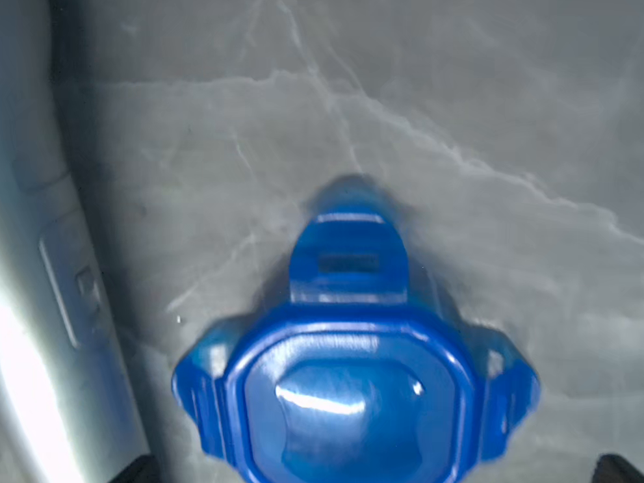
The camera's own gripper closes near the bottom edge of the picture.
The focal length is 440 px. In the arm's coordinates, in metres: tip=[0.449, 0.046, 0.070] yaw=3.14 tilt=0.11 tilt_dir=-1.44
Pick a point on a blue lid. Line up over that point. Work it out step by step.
Blue lid: pixel (345, 400)
Where the gripper would land: (381, 358)
Gap right in the picture ≈ -0.011 m
Gap up in the picture ≈ -0.016 m
Picture right, in the arm's axes = (cos(yaw), sin(yaw)) = (cos(3.14), sin(3.14)) = (-1.000, 0.002)
Picture up, in the arm's axes = (-sin(yaw), cos(yaw)) = (-0.002, -1.000)
Move = gap right · picture right + gap up · picture up = -0.011 · (-1.000, 0.002) + (-0.016) · (-0.002, -1.000) = (0.011, 0.016) m
Goal = tip + move = (0.449, 0.046) + (0.011, 0.016) = (0.460, 0.062) m
Length of the move = √(0.011² + 0.016²) = 0.019 m
Lined up already (within 0.02 m)? 0.019 < 0.02, so yes
